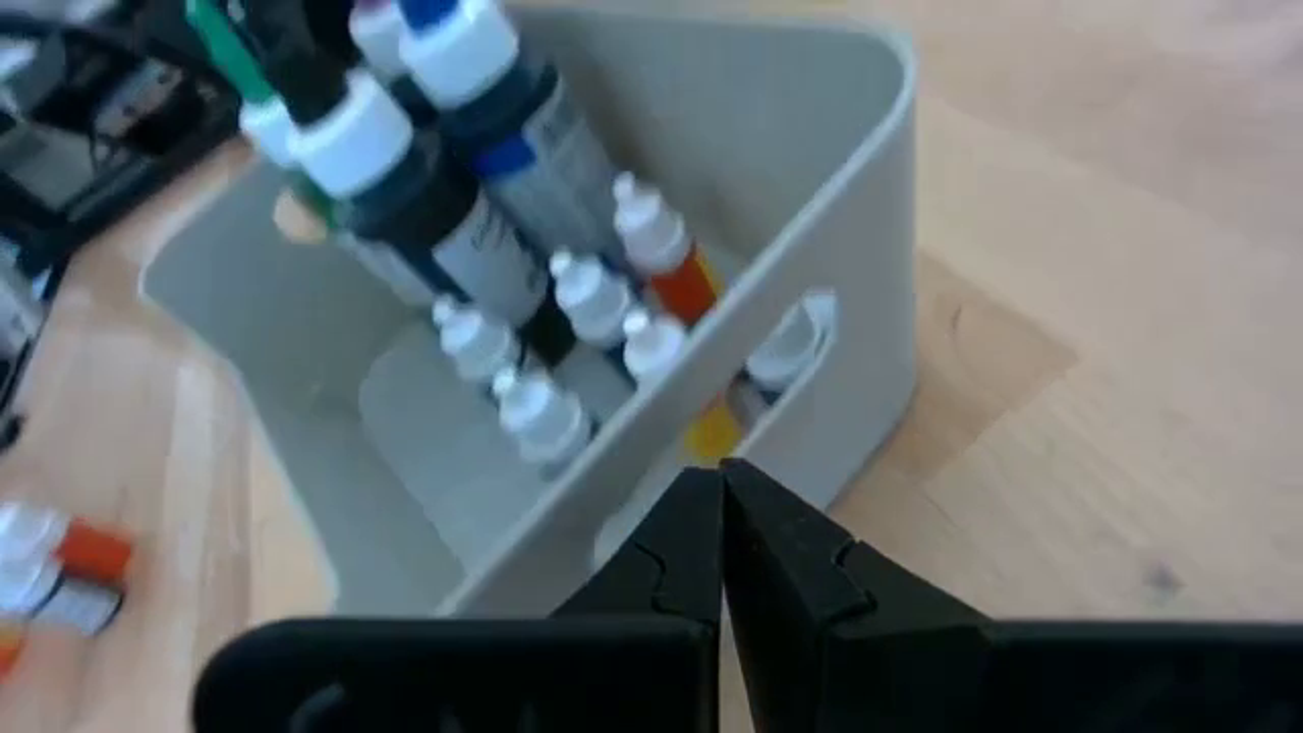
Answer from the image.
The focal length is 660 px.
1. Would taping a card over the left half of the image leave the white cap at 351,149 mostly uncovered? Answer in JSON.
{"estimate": "no"}
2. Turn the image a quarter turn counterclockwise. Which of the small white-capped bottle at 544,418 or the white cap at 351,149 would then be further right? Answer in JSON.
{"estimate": "the small white-capped bottle"}
